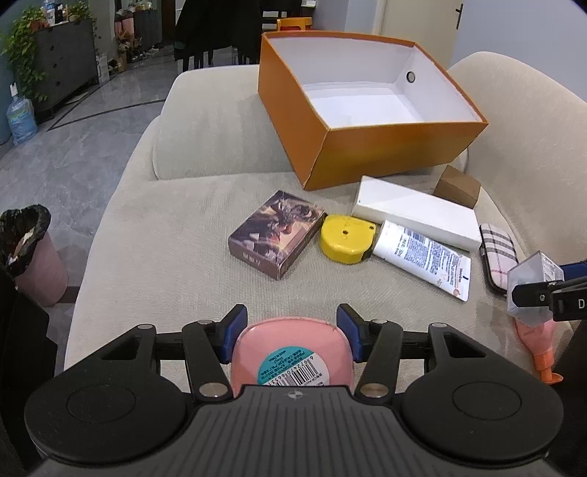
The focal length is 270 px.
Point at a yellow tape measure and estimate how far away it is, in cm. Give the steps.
Location: (347, 239)
Edge pixels: (320, 233), (372, 246)
Size in pixels = √((372 - 320)² + (246 - 233)²) = 54 px
Physical size ≈ 4.9 cm
Depth = focal length × physical size / size in pixels = 270 × 4.9 / 54 = 24.5 cm
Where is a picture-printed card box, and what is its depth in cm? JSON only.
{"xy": [277, 235], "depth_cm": 23.3}
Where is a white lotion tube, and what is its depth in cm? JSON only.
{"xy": [426, 257], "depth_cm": 23.3}
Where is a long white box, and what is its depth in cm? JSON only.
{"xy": [418, 217], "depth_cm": 25.7}
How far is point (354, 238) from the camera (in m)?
0.243
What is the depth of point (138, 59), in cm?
289.7
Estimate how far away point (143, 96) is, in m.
1.613
